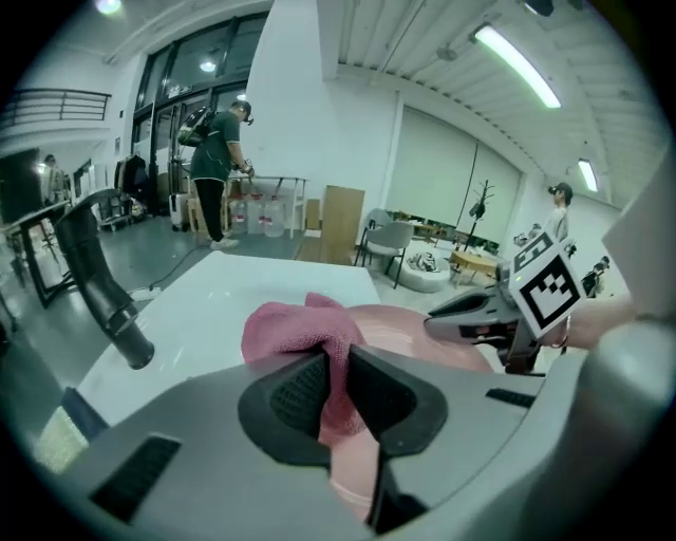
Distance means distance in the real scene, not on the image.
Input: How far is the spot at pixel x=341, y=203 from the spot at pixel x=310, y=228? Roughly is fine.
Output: ~66 cm
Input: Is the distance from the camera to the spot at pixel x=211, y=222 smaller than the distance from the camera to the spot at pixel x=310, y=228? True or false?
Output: true
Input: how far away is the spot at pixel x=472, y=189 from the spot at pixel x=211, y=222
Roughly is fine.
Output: ~452 cm
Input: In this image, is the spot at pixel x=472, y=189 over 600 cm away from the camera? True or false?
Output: false
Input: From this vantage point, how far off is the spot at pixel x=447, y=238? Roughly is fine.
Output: ~311 cm
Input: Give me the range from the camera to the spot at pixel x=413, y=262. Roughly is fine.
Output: ~209 cm
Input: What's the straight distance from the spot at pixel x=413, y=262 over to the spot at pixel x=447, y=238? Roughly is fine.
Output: ~181 cm
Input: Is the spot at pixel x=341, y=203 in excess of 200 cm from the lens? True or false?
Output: true
